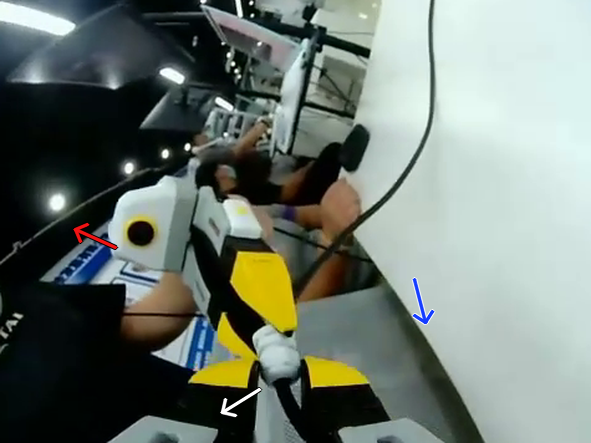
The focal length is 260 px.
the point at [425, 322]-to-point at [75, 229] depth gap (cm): 165.3
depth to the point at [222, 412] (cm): 5.7
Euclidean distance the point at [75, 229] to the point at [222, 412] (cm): 278.7
